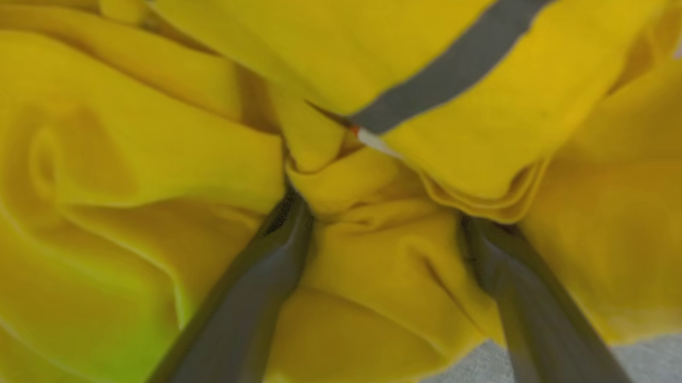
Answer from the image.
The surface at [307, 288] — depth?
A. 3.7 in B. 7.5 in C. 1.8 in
A. 3.7 in
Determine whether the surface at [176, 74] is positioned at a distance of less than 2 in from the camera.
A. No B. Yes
A. No
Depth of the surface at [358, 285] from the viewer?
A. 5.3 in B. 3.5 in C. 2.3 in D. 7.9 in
B. 3.5 in
